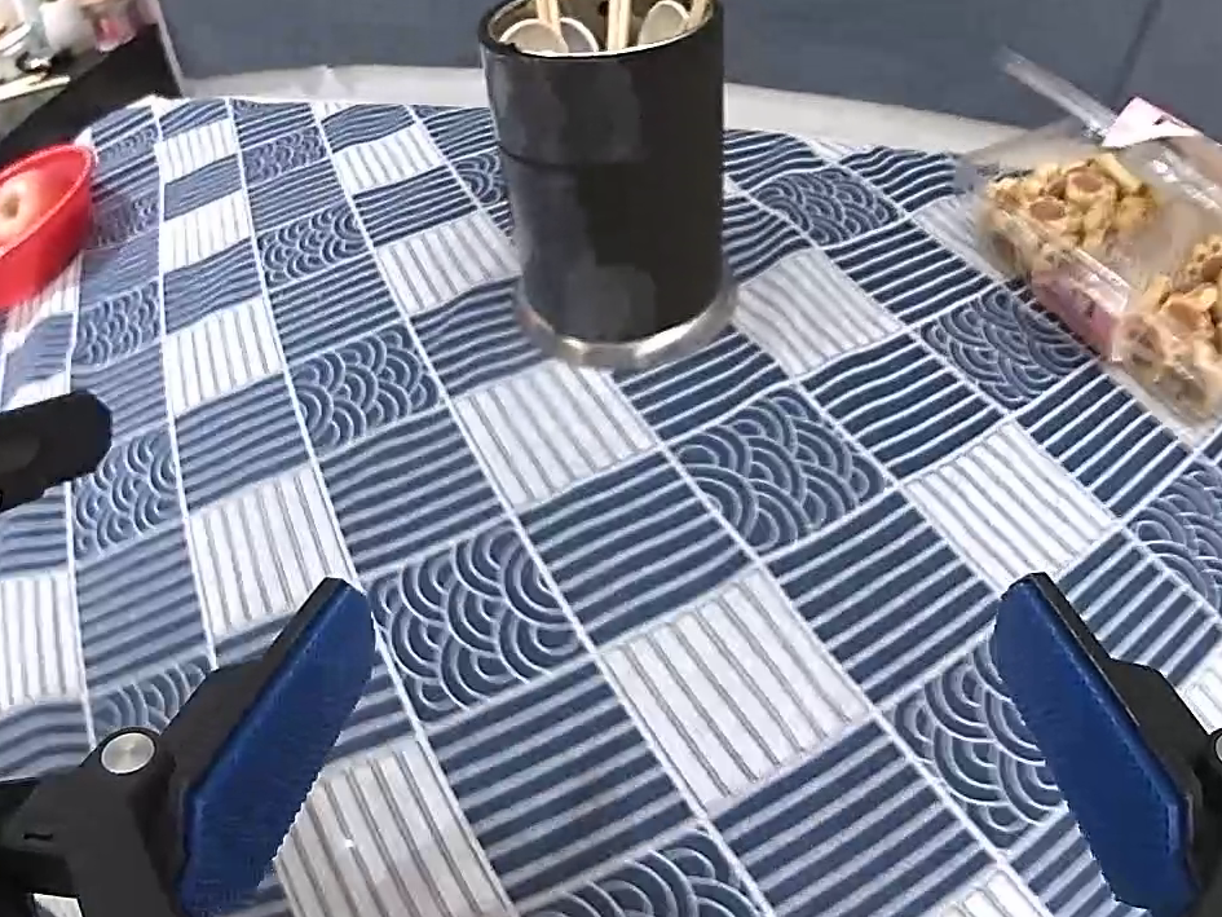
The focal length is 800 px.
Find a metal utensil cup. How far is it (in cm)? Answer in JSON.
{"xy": [608, 144], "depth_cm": 31.0}
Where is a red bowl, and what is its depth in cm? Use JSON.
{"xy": [12, 272], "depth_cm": 42.5}
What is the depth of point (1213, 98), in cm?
45.3
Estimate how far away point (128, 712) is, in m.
0.255
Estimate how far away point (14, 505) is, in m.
0.111
